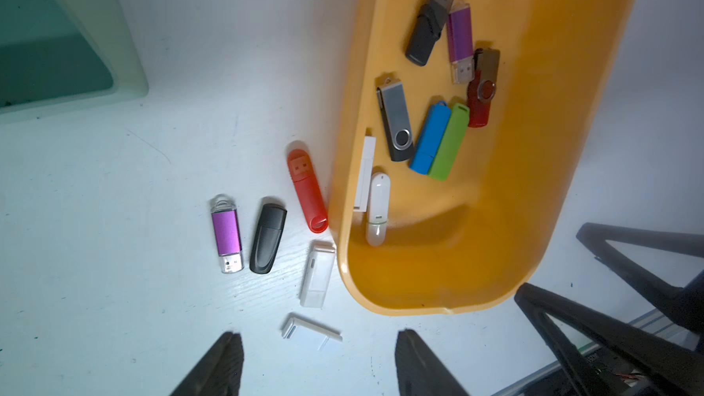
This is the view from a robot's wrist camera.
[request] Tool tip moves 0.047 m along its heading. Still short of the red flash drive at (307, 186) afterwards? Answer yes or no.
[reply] yes
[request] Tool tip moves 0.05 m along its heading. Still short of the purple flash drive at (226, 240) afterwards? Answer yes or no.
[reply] yes
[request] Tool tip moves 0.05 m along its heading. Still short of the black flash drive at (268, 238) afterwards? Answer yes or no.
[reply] yes
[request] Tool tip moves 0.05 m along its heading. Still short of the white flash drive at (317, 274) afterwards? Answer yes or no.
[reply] yes
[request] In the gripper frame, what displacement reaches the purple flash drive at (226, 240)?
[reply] left: 0.070 m, then down: 0.027 m, then forward: 0.095 m
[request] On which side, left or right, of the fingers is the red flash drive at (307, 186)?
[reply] left
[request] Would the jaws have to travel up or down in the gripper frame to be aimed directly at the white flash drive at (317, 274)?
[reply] down
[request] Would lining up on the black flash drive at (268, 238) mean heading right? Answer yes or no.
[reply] no
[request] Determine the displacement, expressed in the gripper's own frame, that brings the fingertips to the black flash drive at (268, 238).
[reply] left: 0.041 m, then down: 0.030 m, then forward: 0.101 m
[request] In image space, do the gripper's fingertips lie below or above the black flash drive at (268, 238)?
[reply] below
